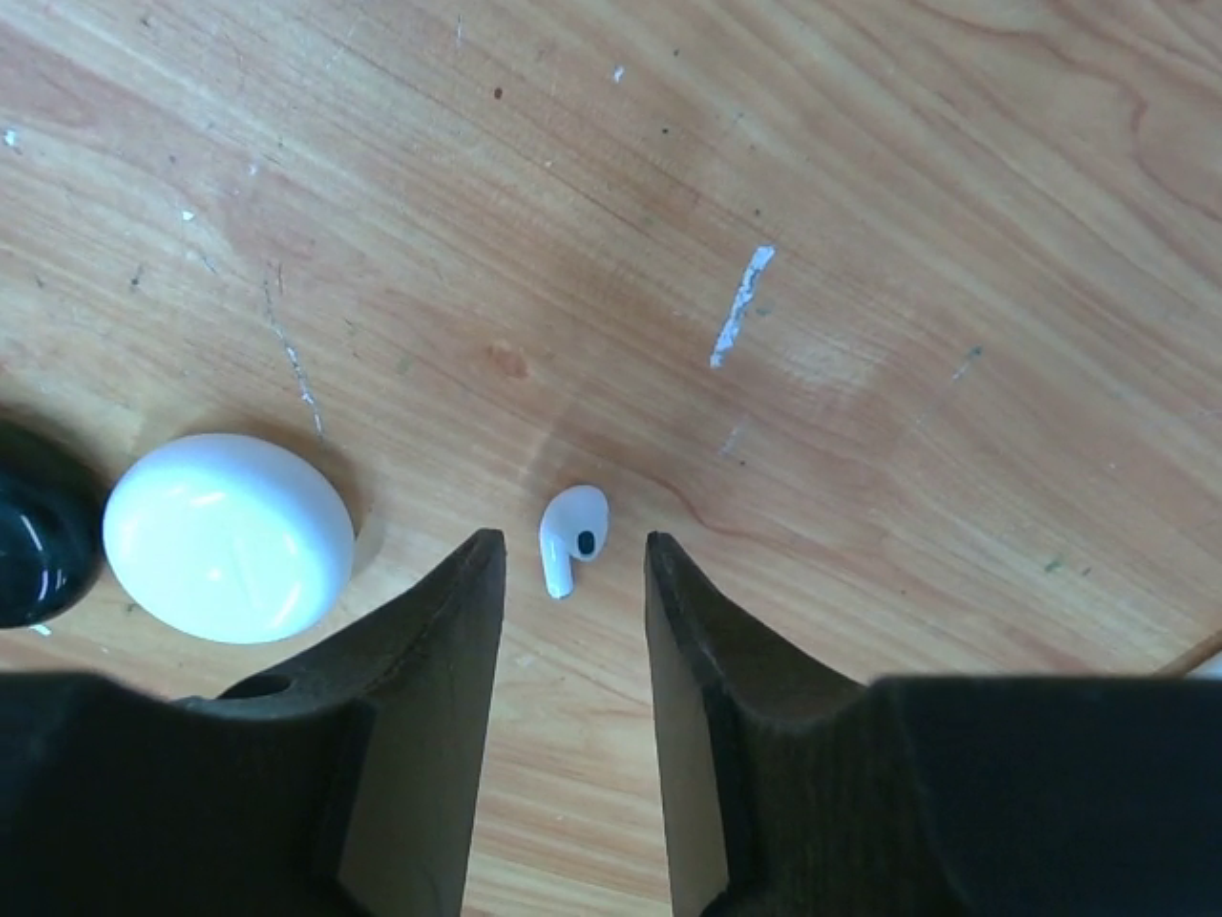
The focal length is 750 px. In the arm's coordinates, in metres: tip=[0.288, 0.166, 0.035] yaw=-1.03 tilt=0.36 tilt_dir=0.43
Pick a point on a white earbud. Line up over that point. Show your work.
White earbud: pixel (575, 524)
Going straight down, the gripper lands at: (573, 504)
Gap right in the image ≈ 0.001 m
Gap up in the image ≈ -0.005 m
Image right, in the arm's axes = (cos(yaw), sin(yaw)) = (cos(-1.03), sin(-1.03)) = (0.515, -0.857)
Image up, in the arm's axes = (-sin(yaw), cos(yaw)) = (0.857, 0.515)
Move = gap right × image right + gap up × image up = 0.001 × (0.515, -0.857) + (-0.005) × (0.857, 0.515) = (-0.004, -0.003) m
Goal = tip + move = (0.288, 0.166) + (-0.004, -0.003) = (0.284, 0.163) m
Length of the move = √((-0.004)² + (-0.003)²) = 0.005 m
Lined up before moving (within 0.02 m)? 0.005 < 0.02, so yes
